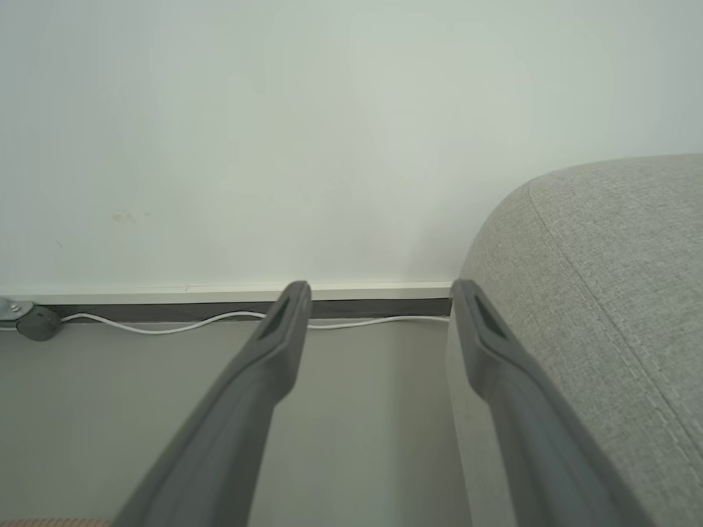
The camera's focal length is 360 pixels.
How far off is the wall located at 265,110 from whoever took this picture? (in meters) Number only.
0.395

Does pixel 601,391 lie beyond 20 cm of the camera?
no

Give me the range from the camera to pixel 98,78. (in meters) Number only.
0.381

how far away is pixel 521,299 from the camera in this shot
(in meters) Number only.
0.205

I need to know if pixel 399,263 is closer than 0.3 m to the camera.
no

